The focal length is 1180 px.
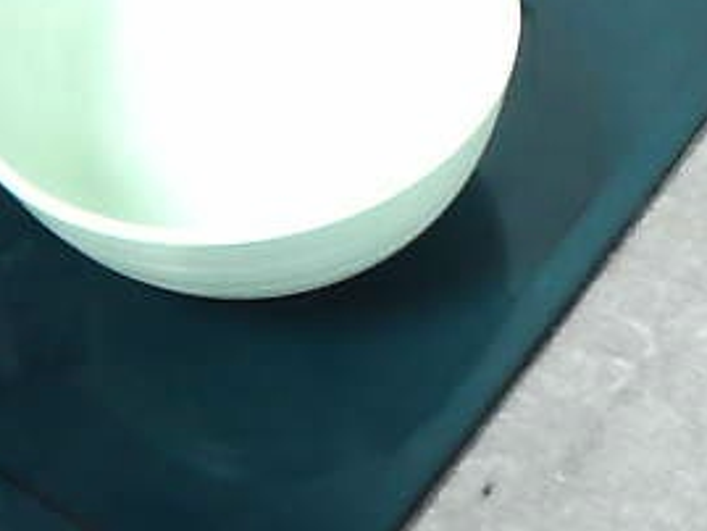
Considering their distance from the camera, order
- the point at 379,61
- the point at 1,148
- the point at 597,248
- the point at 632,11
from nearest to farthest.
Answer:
1. the point at 1,148
2. the point at 597,248
3. the point at 379,61
4. the point at 632,11

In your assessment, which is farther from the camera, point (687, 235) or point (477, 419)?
point (687, 235)

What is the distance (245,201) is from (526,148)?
8.1cm

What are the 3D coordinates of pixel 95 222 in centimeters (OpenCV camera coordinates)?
(-5.4, -0.9, 25.9)

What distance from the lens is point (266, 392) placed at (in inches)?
11.83

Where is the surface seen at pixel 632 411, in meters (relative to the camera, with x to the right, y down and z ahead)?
(0.070, 0.036, 0.291)

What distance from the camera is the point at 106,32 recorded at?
0.331m

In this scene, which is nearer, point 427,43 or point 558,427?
point 558,427

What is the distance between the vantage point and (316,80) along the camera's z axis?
13.36 inches

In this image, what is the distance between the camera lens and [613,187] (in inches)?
12.71

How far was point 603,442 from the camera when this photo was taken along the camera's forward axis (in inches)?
11.27

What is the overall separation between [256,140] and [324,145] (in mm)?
19

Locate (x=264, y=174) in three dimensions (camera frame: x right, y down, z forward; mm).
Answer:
(-24, -25, 333)

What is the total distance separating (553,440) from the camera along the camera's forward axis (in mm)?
288

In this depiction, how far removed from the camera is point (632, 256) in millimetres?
318

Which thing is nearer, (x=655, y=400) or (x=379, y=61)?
(x=655, y=400)

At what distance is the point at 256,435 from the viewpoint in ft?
0.963

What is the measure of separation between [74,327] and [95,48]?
74 mm

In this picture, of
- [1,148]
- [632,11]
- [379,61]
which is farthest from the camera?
[632,11]

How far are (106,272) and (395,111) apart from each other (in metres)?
0.089

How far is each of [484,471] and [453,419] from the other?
1.5 centimetres

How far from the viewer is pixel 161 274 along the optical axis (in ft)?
0.890

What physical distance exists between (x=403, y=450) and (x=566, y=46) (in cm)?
14.5
